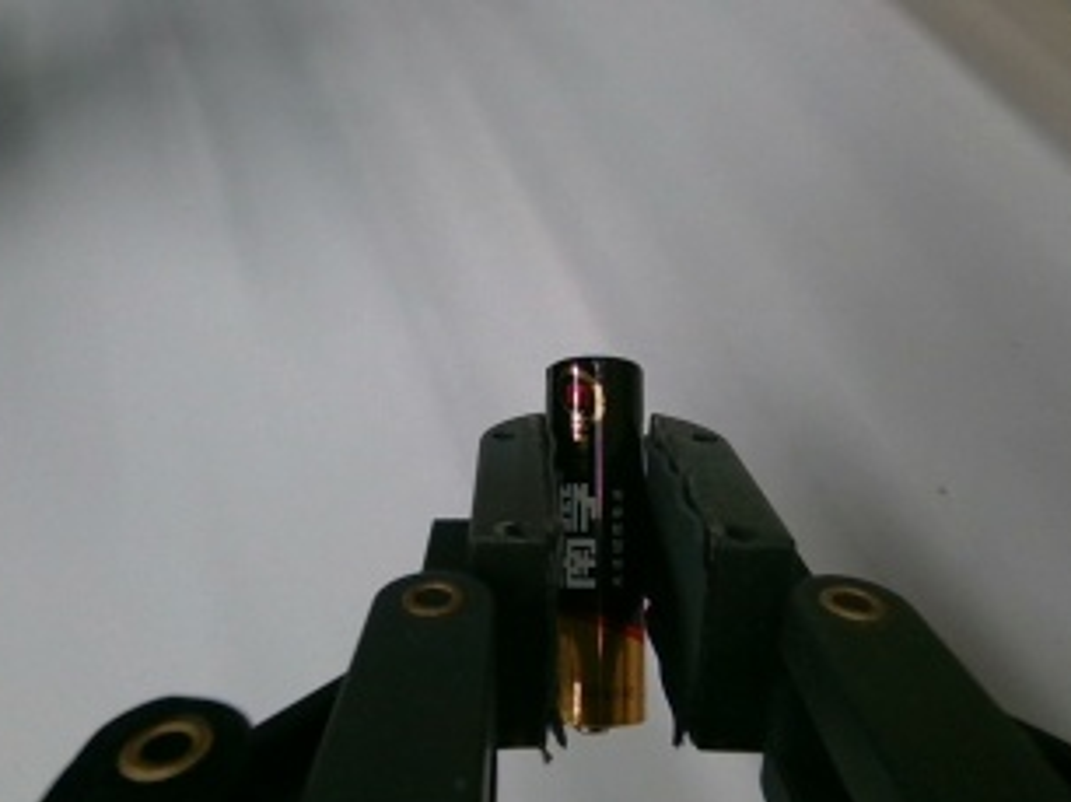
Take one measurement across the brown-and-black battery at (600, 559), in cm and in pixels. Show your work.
True size ~ 4.4 cm
Endpoints: (593, 358), (606, 725)
Apparent size = sqrt((606 - 593)**2 + (725 - 358)**2) = 367 px
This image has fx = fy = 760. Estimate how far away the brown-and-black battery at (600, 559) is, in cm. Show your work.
Depth = focal length * true size / apparent size = 760 * 4.4 / 367 = 9.1 cm
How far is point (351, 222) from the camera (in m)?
0.217
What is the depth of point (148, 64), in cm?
27.7
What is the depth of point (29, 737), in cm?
18.5
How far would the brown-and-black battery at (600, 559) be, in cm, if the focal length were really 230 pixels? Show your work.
Depth = focal length * true size / apparent size = 230 * 4.4 / 367 = 2.8 cm
